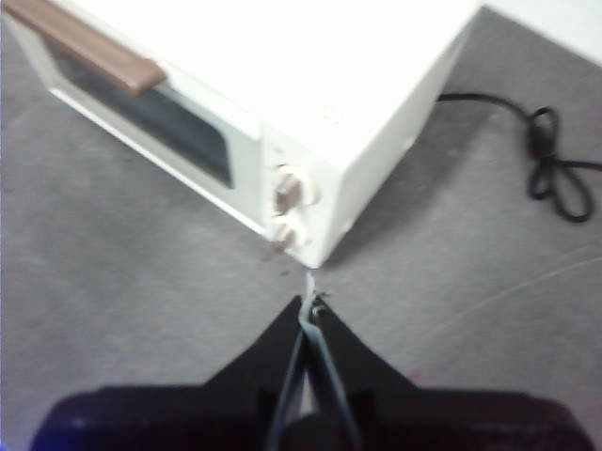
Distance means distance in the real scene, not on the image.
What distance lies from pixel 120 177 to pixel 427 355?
14.39 inches

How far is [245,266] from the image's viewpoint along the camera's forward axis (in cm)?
42.9

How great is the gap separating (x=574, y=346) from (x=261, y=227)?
0.330 m

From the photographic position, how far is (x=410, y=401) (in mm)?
56

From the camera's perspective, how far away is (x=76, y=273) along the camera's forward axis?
0.407 meters

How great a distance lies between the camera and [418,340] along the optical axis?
16.12 inches

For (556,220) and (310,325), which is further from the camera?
(556,220)

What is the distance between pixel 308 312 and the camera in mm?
114

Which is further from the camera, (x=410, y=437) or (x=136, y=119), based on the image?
(x=136, y=119)

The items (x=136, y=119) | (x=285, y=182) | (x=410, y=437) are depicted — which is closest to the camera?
(x=410, y=437)

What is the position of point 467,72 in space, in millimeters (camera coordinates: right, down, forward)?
(215, -206, 580)

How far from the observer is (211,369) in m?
0.382

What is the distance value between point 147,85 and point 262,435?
27.2cm

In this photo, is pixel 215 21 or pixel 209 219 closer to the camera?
pixel 215 21

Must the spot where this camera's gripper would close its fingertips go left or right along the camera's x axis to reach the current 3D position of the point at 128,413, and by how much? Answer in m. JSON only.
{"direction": "left", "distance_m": 0.022}

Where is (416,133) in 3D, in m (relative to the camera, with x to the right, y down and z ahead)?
(0.114, -0.096, 0.448)

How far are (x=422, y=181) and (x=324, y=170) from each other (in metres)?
0.262

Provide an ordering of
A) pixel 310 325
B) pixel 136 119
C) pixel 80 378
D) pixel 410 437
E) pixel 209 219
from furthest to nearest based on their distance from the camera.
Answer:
1. pixel 209 219
2. pixel 136 119
3. pixel 80 378
4. pixel 310 325
5. pixel 410 437

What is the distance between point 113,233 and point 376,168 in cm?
27.1

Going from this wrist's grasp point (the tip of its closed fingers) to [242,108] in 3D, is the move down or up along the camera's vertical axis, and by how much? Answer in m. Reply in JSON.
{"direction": "up", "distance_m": 0.099}

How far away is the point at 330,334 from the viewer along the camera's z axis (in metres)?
0.100

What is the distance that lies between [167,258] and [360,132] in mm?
255

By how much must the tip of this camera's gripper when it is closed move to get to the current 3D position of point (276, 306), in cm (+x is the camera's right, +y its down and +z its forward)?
(-3.2, 5.5, 27.9)

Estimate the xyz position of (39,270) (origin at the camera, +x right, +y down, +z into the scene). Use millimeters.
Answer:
(-256, 44, 406)

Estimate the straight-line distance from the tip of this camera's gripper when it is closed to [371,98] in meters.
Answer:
0.179

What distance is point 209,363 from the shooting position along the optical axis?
38.4 cm

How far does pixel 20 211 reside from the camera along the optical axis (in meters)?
0.430
